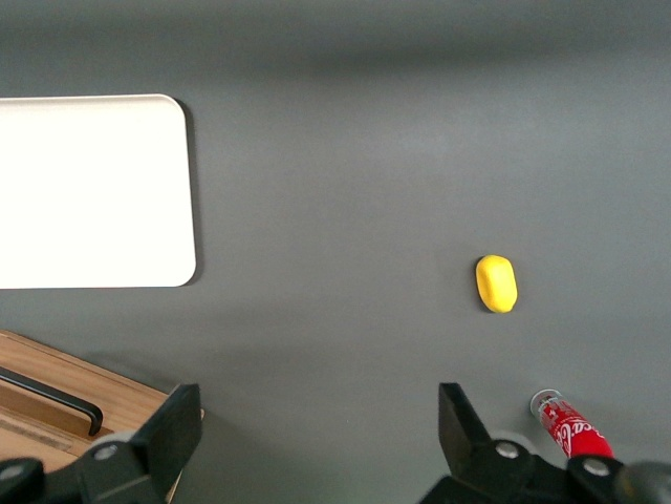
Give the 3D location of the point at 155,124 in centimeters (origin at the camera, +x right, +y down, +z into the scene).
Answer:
(-25.1, -17.5, 54.7)

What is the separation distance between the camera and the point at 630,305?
0.585 m

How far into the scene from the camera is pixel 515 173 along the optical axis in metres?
0.556

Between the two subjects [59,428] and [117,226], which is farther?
[117,226]

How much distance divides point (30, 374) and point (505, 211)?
2.240ft

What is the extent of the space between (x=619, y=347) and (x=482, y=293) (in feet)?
0.775

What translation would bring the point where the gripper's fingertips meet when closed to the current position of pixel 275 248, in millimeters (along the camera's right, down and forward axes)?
(-82, -59, 418)

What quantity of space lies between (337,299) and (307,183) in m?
0.171

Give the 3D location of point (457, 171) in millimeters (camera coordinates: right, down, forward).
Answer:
(162, -112, 556)

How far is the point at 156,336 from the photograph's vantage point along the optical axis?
0.594 meters

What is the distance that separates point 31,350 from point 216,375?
261 mm

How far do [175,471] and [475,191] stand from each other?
1.711 feet

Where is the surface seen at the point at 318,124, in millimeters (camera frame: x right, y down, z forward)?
(-30, -174, 547)

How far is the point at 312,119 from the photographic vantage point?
0.547 metres

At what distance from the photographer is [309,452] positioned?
2.044 ft

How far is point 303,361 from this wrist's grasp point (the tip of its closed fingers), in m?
0.460

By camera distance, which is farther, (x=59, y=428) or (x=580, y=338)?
(x=580, y=338)

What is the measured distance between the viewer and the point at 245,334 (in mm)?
593

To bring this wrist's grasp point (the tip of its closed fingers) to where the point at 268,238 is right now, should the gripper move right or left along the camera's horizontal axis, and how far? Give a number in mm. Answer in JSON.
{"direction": "left", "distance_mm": 91}

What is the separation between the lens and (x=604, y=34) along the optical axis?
529 mm

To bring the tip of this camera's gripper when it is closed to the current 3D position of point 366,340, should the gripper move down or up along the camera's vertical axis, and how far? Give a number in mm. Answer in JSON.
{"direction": "down", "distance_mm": 76}

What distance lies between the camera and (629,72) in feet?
1.757

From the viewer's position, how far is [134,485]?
0.287ft

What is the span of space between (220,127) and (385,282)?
1.028ft

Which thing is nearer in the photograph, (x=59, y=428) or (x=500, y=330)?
(x=59, y=428)
